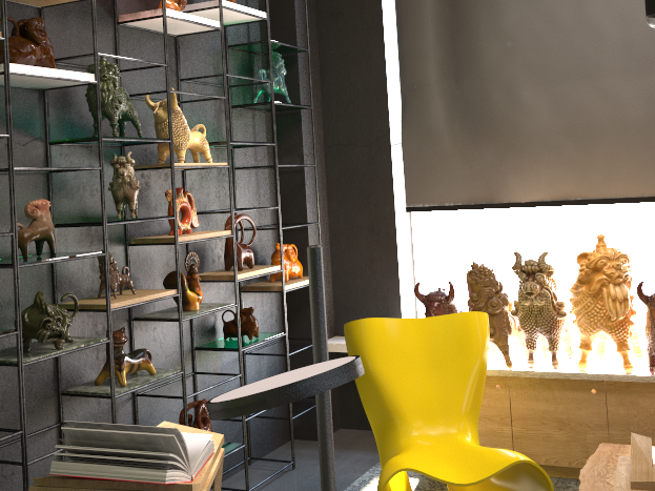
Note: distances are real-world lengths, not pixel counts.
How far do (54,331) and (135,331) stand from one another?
943 mm

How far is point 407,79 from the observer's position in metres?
5.47

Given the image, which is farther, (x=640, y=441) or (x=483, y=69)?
(x=483, y=69)

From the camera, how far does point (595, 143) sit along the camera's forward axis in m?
5.06

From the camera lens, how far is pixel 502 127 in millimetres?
5224

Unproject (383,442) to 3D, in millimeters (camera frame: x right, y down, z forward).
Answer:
(238, 846, 4162)

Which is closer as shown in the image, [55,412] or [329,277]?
[55,412]

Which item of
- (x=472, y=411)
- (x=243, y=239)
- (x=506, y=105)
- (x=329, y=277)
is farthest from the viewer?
(x=329, y=277)

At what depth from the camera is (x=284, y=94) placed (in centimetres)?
526

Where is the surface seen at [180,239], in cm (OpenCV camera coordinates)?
(-65, -3, 410)

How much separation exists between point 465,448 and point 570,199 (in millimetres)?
1795

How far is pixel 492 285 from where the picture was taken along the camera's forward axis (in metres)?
4.71

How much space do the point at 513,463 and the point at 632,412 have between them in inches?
47.0

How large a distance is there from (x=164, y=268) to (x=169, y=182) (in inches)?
16.5

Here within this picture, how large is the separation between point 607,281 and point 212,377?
6.53 ft

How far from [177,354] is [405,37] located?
2.31 meters

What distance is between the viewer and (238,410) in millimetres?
1030

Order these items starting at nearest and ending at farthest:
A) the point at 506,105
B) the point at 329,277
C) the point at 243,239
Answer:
the point at 243,239 < the point at 506,105 < the point at 329,277

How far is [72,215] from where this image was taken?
383 cm

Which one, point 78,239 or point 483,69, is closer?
point 78,239

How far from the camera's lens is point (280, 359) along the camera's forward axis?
5.52 meters

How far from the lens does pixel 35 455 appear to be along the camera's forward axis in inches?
143

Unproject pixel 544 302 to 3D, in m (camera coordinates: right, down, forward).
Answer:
(1.04, 0.27, 4.61)
